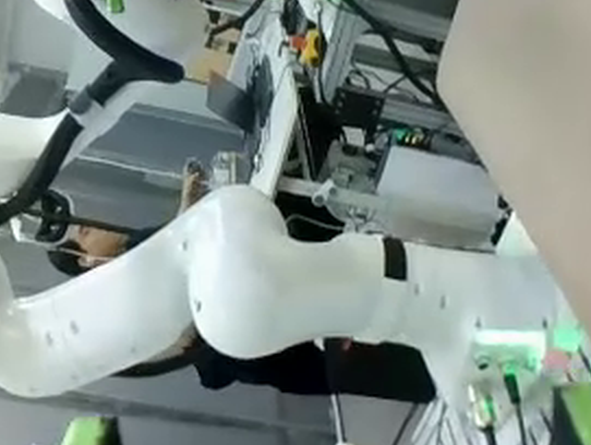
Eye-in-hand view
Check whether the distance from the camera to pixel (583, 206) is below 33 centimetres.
No.

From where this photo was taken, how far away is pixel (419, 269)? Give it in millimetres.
801 millimetres.

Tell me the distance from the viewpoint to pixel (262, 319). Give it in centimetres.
73.4 centimetres.

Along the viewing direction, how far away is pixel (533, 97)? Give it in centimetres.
63.8 centimetres.

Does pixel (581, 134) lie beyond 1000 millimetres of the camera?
No.

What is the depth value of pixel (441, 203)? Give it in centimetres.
222.1 centimetres.

